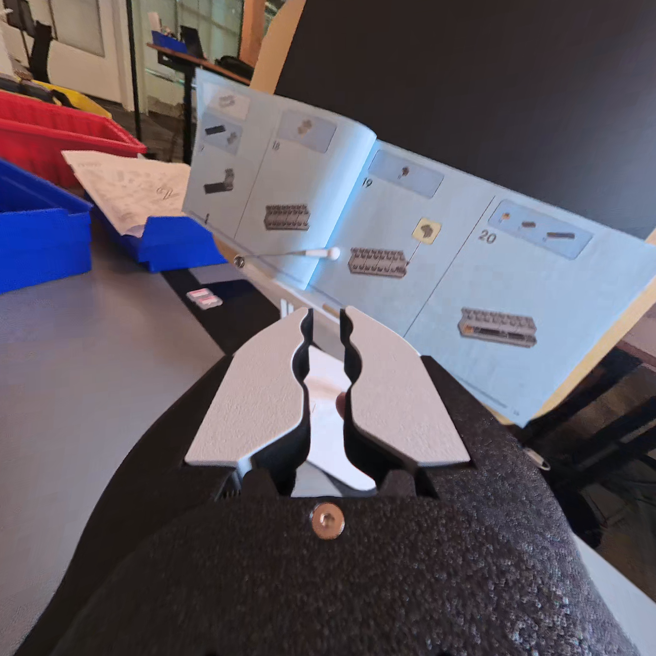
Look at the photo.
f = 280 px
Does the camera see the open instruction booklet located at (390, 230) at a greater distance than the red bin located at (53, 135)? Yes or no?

no

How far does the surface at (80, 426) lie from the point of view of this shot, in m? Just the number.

0.250

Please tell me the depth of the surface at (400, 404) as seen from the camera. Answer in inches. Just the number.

3.0

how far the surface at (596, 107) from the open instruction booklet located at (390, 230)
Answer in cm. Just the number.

12.7

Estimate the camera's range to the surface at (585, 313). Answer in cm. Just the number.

16.5

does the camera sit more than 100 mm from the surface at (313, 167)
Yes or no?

yes

